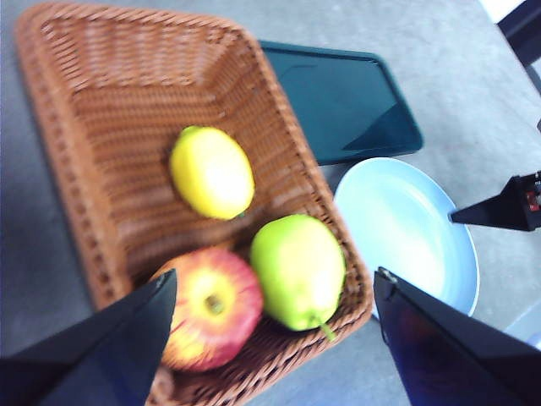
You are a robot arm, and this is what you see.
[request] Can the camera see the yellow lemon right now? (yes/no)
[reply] Yes
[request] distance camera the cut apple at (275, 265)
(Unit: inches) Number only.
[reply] Not in frame
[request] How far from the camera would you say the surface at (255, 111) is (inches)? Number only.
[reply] 14.1
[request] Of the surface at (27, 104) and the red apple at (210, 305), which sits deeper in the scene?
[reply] surface at (27, 104)
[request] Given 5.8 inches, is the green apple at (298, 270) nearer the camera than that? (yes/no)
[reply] No
